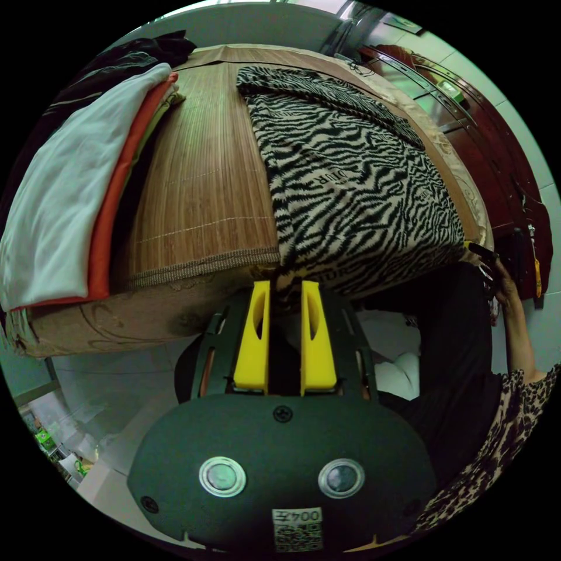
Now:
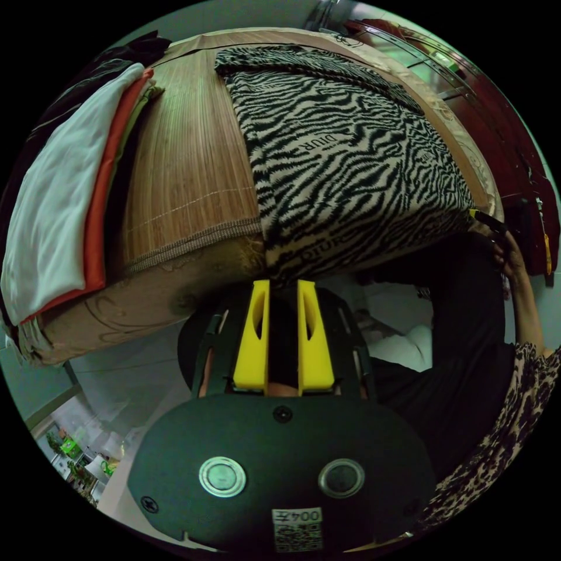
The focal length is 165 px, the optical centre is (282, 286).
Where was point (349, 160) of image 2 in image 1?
[357, 198]
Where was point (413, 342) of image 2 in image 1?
[401, 368]
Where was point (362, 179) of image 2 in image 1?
[367, 216]
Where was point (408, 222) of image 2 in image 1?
[405, 258]
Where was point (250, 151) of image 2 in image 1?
[271, 178]
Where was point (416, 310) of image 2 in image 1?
[404, 336]
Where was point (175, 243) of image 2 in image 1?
[187, 263]
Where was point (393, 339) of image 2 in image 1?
[382, 366]
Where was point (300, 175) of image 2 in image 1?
[314, 207]
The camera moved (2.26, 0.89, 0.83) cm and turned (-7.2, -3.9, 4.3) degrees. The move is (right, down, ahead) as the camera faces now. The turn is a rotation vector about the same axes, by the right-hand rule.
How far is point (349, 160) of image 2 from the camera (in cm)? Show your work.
Match in image 1: (357, 198)
Lens distortion: too large to triangulate
Depth ≈ 18.4 cm
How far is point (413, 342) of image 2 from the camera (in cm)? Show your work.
Match in image 1: (401, 368)
Lens distortion: too large to triangulate
Depth ≈ 37.3 cm
